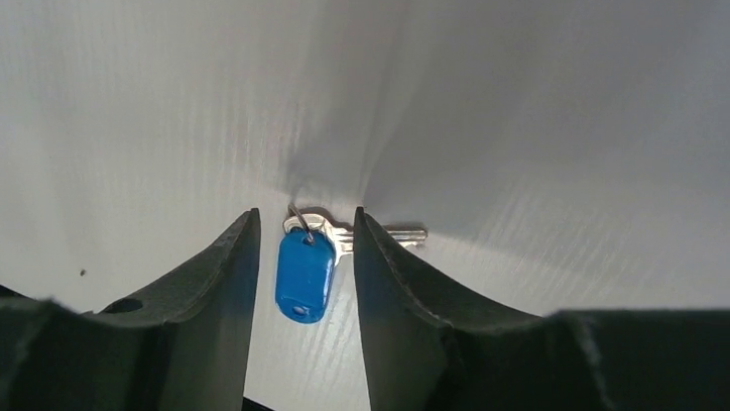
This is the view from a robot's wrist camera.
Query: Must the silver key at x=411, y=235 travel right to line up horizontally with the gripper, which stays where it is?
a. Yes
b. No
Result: b
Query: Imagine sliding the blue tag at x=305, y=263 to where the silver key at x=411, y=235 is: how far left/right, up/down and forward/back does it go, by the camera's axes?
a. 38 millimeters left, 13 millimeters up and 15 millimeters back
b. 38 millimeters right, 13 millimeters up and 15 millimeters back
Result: b
